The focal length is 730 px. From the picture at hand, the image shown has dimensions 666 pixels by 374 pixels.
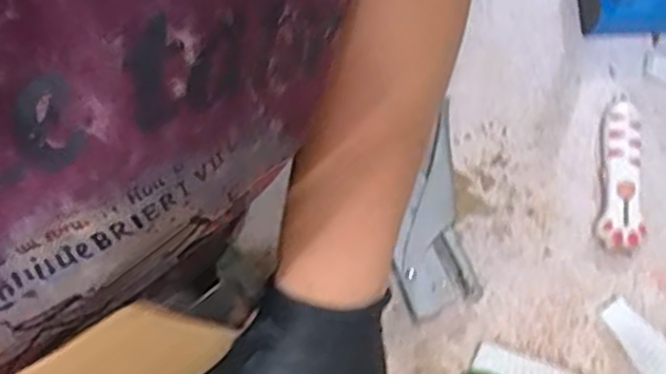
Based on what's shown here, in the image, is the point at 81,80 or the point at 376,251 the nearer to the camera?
the point at 81,80

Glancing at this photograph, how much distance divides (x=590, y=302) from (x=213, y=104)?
0.369 metres

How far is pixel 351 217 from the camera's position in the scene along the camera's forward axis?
330 millimetres

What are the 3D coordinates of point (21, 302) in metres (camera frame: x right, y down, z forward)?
(-0.089, 0.034, 0.210)

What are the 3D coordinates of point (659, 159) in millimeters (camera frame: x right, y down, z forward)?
(245, -20, 540)

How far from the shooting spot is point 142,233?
8.73 inches

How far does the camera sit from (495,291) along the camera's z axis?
0.493m

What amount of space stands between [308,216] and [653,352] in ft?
0.935

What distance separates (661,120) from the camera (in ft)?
1.791

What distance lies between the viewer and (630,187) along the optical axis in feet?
1.665

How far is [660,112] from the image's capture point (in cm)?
54.7

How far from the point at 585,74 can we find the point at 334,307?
331 millimetres

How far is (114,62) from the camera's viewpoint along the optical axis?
19.1cm

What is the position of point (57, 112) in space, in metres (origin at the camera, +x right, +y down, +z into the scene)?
(-0.071, -0.019, 0.196)

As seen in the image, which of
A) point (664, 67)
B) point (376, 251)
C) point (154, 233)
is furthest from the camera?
point (664, 67)

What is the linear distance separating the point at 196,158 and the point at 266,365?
0.154m

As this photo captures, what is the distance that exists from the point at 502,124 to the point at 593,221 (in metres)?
0.097

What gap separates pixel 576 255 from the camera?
1.664 feet

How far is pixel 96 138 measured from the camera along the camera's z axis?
19.9 centimetres

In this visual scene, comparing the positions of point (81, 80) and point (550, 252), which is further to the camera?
point (550, 252)

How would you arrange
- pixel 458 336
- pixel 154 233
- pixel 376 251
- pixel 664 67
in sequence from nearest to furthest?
pixel 154 233, pixel 376 251, pixel 458 336, pixel 664 67

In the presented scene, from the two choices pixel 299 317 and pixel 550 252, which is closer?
pixel 299 317
